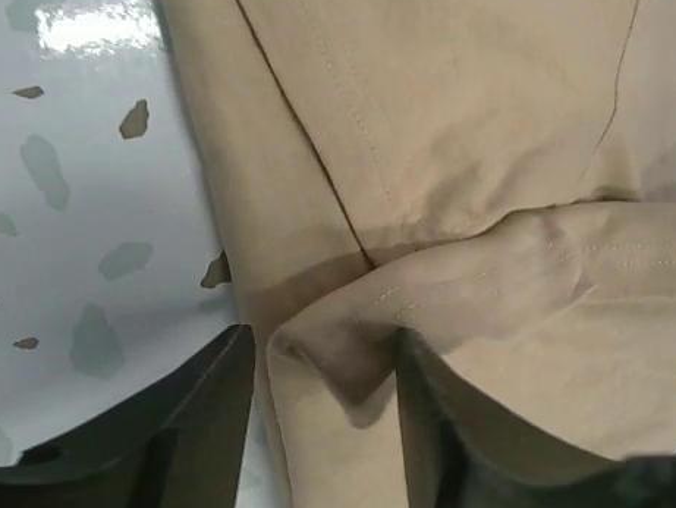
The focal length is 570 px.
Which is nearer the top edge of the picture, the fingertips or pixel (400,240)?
Pixel (400,240).
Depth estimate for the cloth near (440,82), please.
17.8 cm.
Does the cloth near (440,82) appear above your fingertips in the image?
Yes.
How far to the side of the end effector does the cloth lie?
3.6 cm right.
